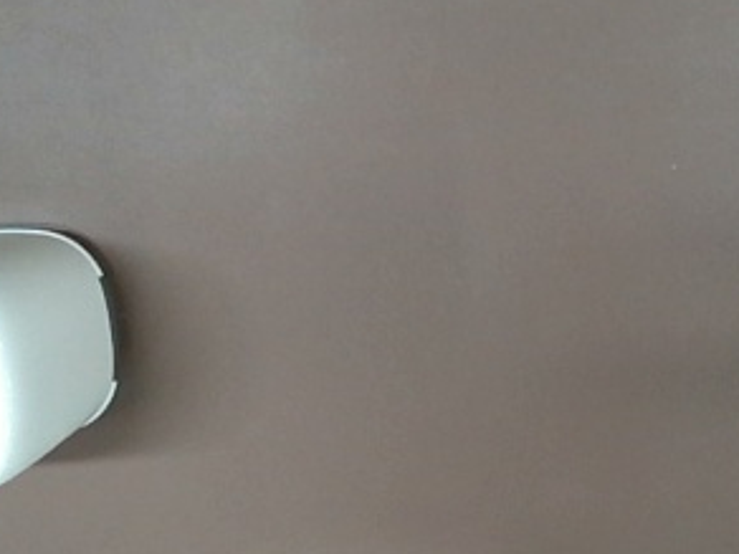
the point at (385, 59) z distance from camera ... 0.62 meters
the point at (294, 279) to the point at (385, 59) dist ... 0.15 meters
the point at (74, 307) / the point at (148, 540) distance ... 0.18 meters
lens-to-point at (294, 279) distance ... 0.65 meters
